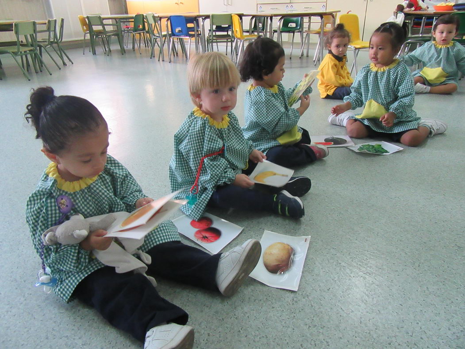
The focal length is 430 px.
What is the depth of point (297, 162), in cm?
152.5
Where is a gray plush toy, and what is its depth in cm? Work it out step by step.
Pixel: (75, 230)
Endpoints: (42, 239), (115, 219)
Span in pixels = sqrt((115 - 42)^2 + (239 - 219)^2) = 76 px
Real span: about 15.1 cm
Depth = focal length * real span / span in pixels = 430 * 15.1 / 76 = 85.4 cm
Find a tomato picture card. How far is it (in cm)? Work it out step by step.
Pixel: (208, 231)
Endpoints: (174, 223), (238, 234)
Span in pixels = sqrt((238 - 174)^2 + (234 - 223)^2) = 65 px
Real span: about 17.8 cm
Depth = focal length * real span / span in pixels = 430 * 17.8 / 65 = 117.8 cm
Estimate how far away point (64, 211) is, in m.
0.894
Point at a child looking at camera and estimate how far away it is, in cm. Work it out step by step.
Pixel: (222, 148)
Endpoints: (190, 62), (246, 210)
Span in pixels = sqrt((246 - 190)^2 + (210 - 62)^2) = 158 px
Real span: about 44.1 cm
Depth = focal length * real span / span in pixels = 430 * 44.1 / 158 = 120.0 cm
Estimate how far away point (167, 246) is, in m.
1.002
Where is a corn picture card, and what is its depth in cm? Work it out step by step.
Pixel: (143, 218)
Endpoints: (105, 235), (185, 200)
Span in pixels = sqrt((185 - 105)^2 + (235 - 200)^2) = 87 px
Real span: about 16.8 cm
Depth = focal length * real span / span in pixels = 430 * 16.8 / 87 = 83.0 cm
